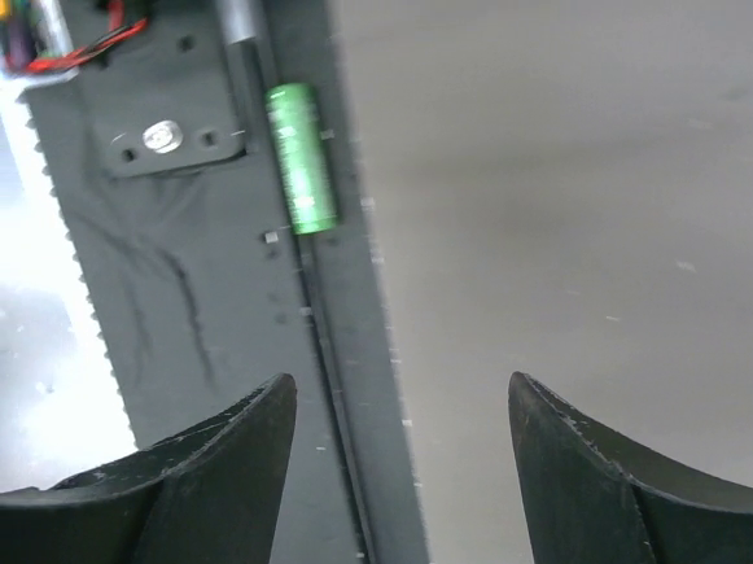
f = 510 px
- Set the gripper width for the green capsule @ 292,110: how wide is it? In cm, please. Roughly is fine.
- 2 cm
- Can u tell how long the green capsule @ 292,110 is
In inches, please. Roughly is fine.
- 3 in
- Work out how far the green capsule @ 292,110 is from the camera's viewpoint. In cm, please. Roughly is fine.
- 23 cm
